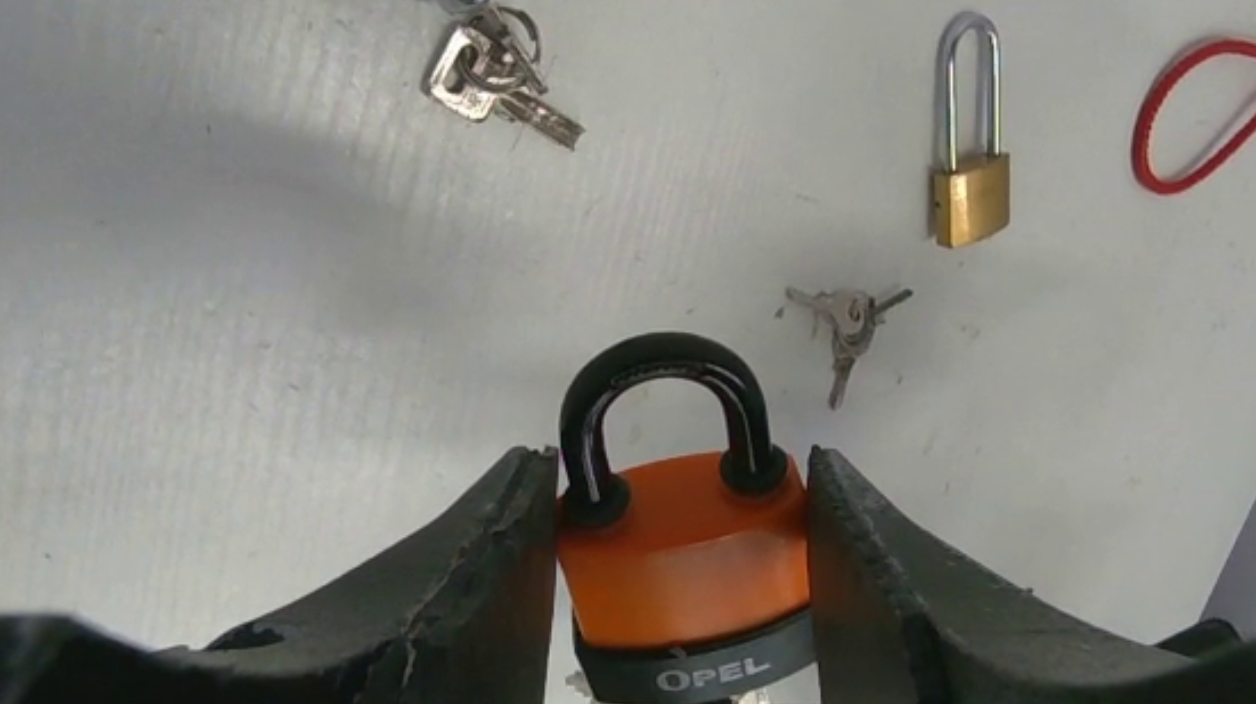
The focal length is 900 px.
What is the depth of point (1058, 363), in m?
0.39
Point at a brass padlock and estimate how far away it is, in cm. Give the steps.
Position in the image: (969, 187)
Opposite edges: (971, 12), (971, 242)
Span in the image = 242 - 12 = 230 px
Physical span ≈ 7.4 cm
Depth = focal length × physical span / span in the image = 900 × 7.4 / 230 = 29.0 cm
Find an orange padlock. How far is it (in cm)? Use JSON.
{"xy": [680, 552], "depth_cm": 14.0}
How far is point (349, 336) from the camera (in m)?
0.20
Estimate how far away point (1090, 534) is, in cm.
47.7
